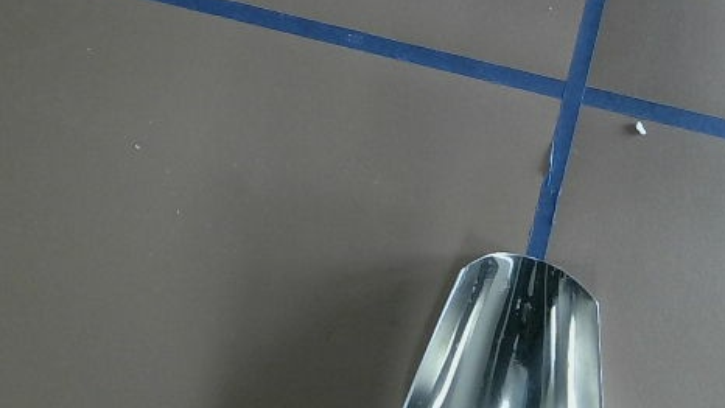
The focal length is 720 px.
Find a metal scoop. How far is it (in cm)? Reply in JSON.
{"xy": [500, 399], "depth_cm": 33.6}
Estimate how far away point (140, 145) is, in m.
0.375
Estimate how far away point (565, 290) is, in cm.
35.8
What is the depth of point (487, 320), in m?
0.349
